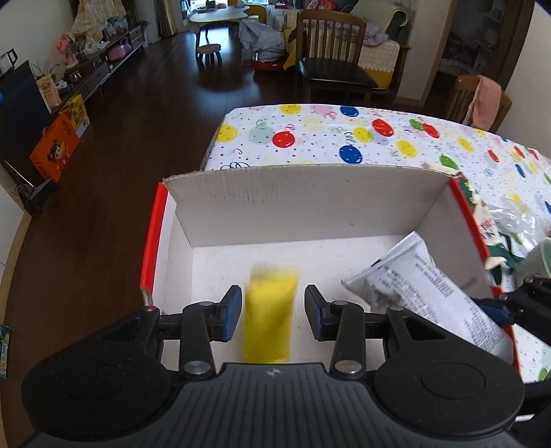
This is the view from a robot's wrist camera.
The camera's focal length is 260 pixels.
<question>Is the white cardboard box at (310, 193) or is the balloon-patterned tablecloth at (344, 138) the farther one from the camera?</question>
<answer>Between the balloon-patterned tablecloth at (344, 138) and the white cardboard box at (310, 193), the one that lies farther from the camera is the balloon-patterned tablecloth.</answer>
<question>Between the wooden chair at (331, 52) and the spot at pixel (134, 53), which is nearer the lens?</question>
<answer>Between the spot at pixel (134, 53) and the wooden chair at (331, 52), the one closer to the camera is the wooden chair at (331, 52).</answer>
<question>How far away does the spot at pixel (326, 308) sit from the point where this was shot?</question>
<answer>The spot at pixel (326, 308) sits 0.3 ft from the camera.</answer>
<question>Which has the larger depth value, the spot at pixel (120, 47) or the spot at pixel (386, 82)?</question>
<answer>Between the spot at pixel (120, 47) and the spot at pixel (386, 82), the greater distance from the camera belongs to the spot at pixel (120, 47).</answer>
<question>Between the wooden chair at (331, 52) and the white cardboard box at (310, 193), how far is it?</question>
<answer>In the real scene, the white cardboard box at (310, 193) and the wooden chair at (331, 52) are separated by 5.3 ft, point to point.</answer>
